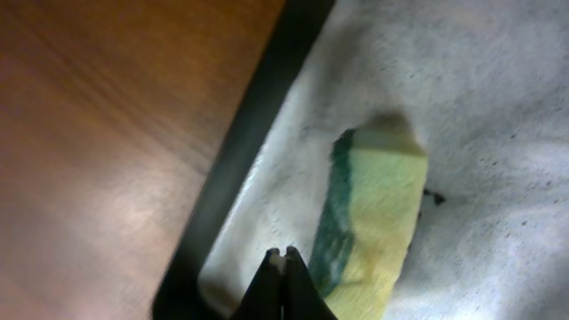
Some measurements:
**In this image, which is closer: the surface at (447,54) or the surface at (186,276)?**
The surface at (447,54).

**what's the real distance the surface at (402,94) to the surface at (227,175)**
10.3 cm.

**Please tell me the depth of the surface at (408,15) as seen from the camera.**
13.1 cm.

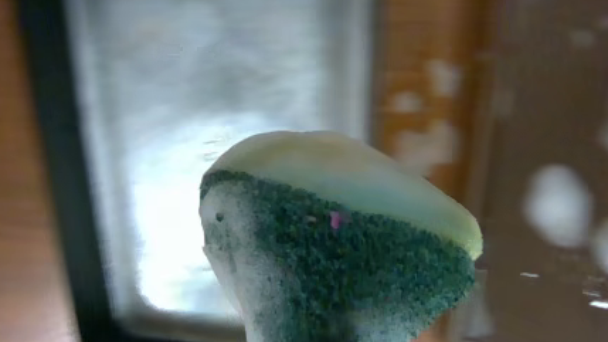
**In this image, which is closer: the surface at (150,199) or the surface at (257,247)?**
The surface at (257,247).

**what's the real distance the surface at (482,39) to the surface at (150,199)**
21.9 cm.

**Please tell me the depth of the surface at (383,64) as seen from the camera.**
25.5 cm.

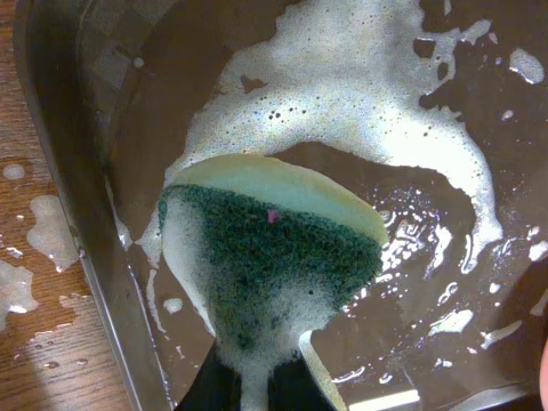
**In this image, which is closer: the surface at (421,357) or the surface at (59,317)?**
The surface at (59,317).

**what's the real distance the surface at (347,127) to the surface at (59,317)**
15.0 cm.

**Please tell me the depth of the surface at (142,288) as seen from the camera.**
16.1 cm.

